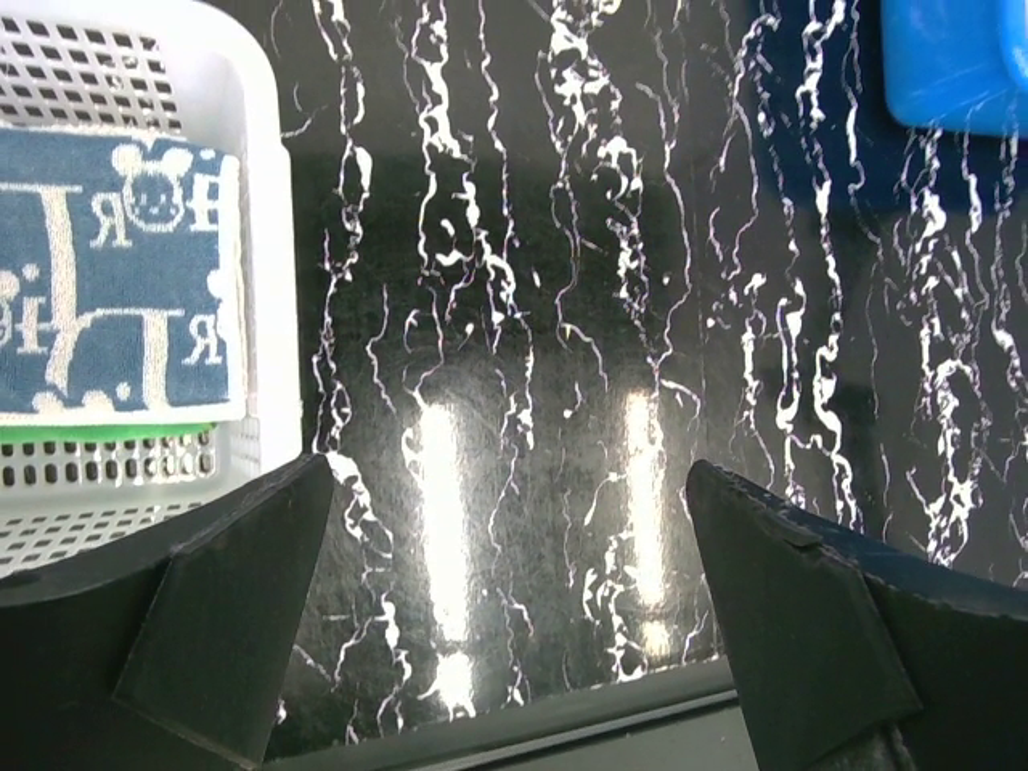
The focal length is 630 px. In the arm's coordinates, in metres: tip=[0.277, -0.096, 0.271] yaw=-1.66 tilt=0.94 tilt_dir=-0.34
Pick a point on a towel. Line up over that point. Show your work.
Towel: pixel (119, 224)
Spot straight below the gripper: (377, 434)
Offset right in the picture ≈ -0.125 m
Offset up in the picture ≈ 0.096 m
Picture right, in the arm's axes = (cos(yaw), sin(yaw)) = (cos(-1.66), sin(-1.66)) = (-0.089, -0.996)
Picture up, in the arm's axes = (-sin(yaw), cos(yaw)) = (0.996, -0.089)
Move = offset right × picture right + offset up × picture up = -0.125 × (-0.089, -0.996) + 0.096 × (0.996, -0.089) = (0.107, 0.116) m
Target = tip + move = (0.277, -0.096) + (0.107, 0.116) = (0.384, 0.020) m
Length of the move = √(0.107² + 0.116²) = 0.158 m
Lined up before moving (within 0.02 m)? 0.158 ≥ 0.02, so no
